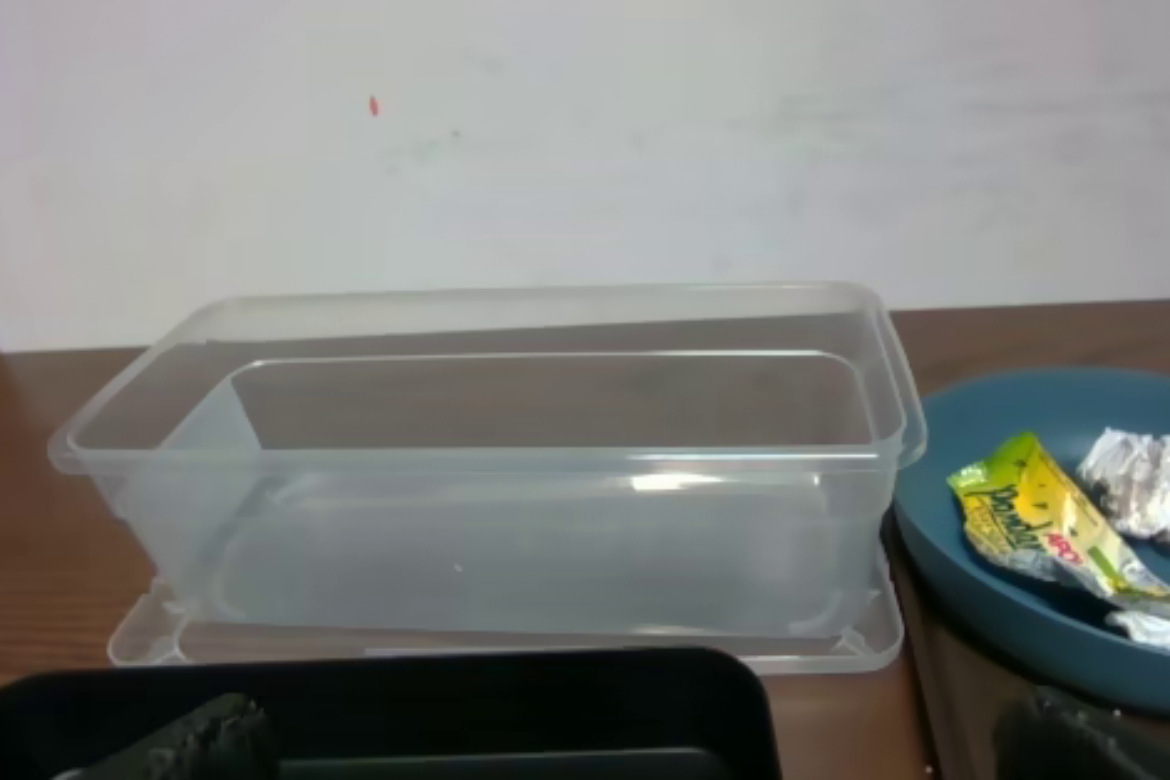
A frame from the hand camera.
> If I'm looking through this camera, how far away is the tub? I need it in centimeters. Tell me briefly.
About 27.2 centimetres from the camera.
> Hey, how wide's the tub? I need it in centimeters. Tell me briefly.
Somewhere near 15.8 centimetres.
> What would the tub measure tip to tip? I need it in centimeters. Tell me briefly.
Maybe 30.4 centimetres.
